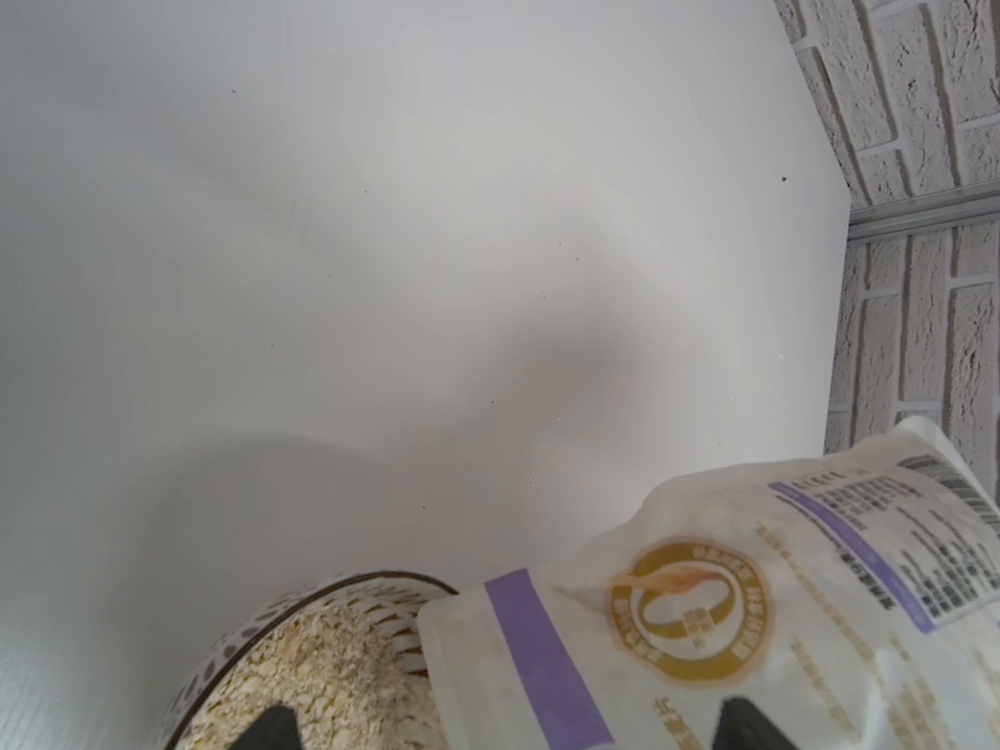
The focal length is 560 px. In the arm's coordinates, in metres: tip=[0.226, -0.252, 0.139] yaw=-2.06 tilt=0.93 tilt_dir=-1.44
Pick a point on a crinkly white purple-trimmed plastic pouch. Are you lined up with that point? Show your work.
Crinkly white purple-trimmed plastic pouch: at (809, 649)
Going straight down, the gripper lands at: (306, 610)
Offset right in the picture ≈ 0.080 m
Offset up in the picture ≈ -0.008 m
Picture right, in the arm's axes = (cos(yaw), sin(yaw)) = (cos(-2.06), sin(-2.06)) = (-0.470, -0.883)
Picture up, in the arm's axes = (-sin(yaw), cos(yaw)) = (0.883, -0.470)
Move = offset right × picture right + offset up × picture up = 0.080 × (-0.470, -0.883) + (-0.008) × (0.883, -0.470) = (-0.045, -0.067) m
Goal = tip + move = (0.226, -0.252) + (-0.045, -0.067) = (0.181, -0.319) m
Length of the move = √((-0.045)² + (-0.067)²) = 0.081 m
Lined up (within 0.02 m)? 0.081 ≥ 0.02, so no
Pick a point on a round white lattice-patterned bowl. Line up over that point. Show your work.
Round white lattice-patterned bowl: at (236, 641)
Going straight down, the gripper lands at: (306, 610)
Offset right in the picture ≈ -0.018 m
Offset up in the picture ≈ -0.003 m
Picture right, in the arm's axes = (cos(yaw), sin(yaw)) = (cos(-2.06), sin(-2.06)) = (-0.470, -0.883)
Picture up, in the arm's axes = (-sin(yaw), cos(yaw)) = (0.883, -0.470)
Move = offset right × picture right + offset up × picture up = -0.018 × (-0.470, -0.883) + (-0.003) × (0.883, -0.470) = (0.006, 0.017) m
Goal = tip + move = (0.226, -0.252) + (0.006, 0.017) = (0.232, -0.235) m
Length of the move = √(0.006² + 0.017²) = 0.018 m
Lined up already (within 0.02 m)? 0.018 < 0.02, so yes
